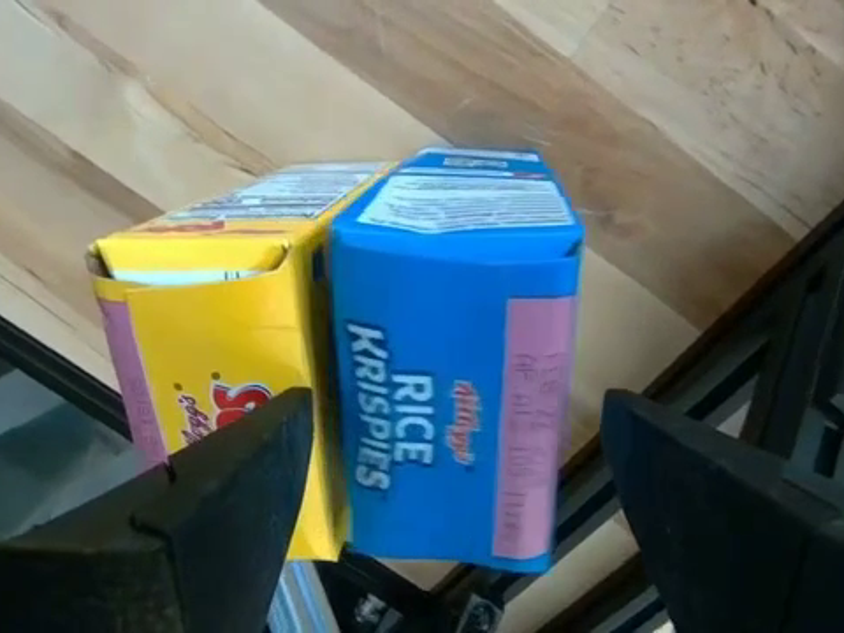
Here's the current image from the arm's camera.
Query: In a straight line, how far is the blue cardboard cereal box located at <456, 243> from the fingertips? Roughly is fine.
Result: 34 mm in a straight line.
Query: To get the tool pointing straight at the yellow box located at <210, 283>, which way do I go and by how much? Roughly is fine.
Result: 44 mm left and 26 mm up in the end effector's frame.
